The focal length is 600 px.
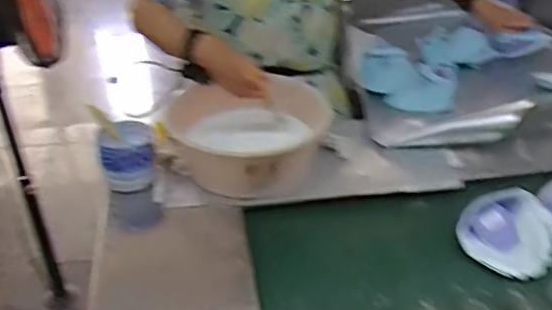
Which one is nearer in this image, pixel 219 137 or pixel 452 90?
pixel 219 137

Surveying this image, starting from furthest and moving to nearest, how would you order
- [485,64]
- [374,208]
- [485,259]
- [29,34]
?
1. [485,64]
2. [29,34]
3. [374,208]
4. [485,259]

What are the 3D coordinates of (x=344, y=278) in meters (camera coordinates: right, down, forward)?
(0.115, 0.207, 0.996)

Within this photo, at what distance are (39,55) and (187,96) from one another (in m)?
0.443

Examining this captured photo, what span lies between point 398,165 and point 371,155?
59 millimetres

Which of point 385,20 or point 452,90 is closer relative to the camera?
point 452,90

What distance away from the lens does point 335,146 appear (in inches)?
47.91

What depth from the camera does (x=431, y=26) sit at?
5.236 feet

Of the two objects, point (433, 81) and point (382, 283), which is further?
point (433, 81)

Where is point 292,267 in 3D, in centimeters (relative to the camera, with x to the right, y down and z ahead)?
(2.8, 18.7, 99.6)

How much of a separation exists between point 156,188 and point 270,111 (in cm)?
27.0

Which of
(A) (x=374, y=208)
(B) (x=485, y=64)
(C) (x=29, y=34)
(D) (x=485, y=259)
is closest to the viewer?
(D) (x=485, y=259)

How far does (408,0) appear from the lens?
1590 mm

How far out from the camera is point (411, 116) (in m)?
1.337

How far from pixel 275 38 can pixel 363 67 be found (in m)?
0.262

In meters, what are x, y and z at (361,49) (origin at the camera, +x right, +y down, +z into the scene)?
(0.208, -0.256, 1.447)

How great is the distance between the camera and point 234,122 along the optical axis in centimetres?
121.1

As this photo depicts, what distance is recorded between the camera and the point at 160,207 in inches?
44.92

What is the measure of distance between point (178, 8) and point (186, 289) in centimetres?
62.4

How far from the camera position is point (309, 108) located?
1229mm

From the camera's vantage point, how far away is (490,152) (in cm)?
123.2

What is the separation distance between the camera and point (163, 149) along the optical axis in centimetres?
120.2

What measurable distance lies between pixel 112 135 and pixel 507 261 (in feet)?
2.419
